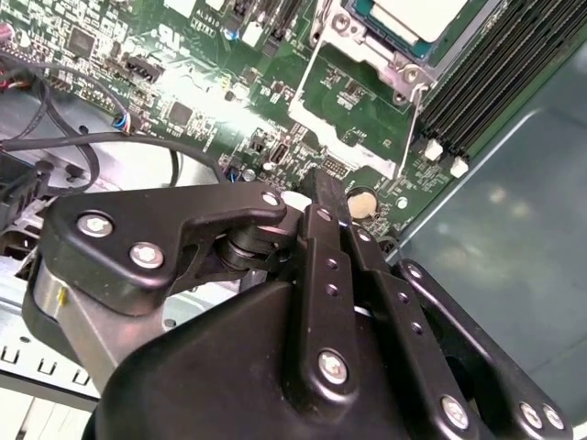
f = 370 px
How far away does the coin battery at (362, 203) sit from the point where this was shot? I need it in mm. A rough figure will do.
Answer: 233 millimeters
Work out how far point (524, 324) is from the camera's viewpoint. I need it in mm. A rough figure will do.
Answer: 152 millimeters
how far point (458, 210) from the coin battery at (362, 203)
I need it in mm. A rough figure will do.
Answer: 57 millimeters
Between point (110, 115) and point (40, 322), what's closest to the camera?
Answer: Point (40, 322)
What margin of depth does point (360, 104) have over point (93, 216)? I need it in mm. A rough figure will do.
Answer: 132 millimeters
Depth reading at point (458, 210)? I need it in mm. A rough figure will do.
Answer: 218 millimeters
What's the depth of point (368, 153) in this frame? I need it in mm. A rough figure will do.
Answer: 220 millimeters
